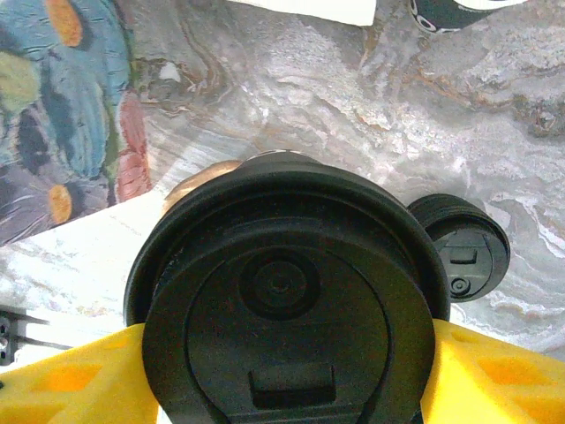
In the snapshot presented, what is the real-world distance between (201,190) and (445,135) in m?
0.319

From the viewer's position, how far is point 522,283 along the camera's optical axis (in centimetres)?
36.1

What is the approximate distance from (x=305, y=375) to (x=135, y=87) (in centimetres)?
35.2

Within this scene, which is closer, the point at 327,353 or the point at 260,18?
the point at 327,353

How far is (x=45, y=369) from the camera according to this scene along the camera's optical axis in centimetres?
6.9

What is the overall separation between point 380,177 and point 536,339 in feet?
0.821

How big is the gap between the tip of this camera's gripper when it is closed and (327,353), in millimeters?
15

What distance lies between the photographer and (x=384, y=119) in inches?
13.33

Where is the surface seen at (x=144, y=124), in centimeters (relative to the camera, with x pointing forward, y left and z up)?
(35.8, 14.5, 9.2)

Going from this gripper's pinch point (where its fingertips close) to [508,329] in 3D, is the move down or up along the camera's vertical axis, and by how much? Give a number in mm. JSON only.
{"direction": "down", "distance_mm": 93}

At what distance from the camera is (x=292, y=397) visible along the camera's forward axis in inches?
3.39

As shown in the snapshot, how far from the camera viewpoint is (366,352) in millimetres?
82

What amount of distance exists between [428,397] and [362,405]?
1.6 centimetres

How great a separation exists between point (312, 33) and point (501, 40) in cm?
17.5

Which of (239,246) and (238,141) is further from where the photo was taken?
(238,141)

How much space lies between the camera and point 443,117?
1.095ft

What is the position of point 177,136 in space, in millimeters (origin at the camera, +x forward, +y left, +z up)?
(357, 110, 79)

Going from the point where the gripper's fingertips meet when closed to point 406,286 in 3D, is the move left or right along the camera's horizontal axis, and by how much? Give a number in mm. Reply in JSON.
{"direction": "right", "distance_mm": 26}

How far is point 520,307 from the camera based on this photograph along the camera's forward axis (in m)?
0.366

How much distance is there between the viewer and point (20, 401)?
59 mm

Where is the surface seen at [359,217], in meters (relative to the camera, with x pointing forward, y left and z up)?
(0.083, -0.018, -0.001)

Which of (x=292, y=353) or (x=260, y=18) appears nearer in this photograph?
(x=292, y=353)

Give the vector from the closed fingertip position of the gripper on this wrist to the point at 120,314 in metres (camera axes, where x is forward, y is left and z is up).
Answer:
(0.312, 0.194, -0.085)

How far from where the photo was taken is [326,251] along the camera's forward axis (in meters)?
0.072
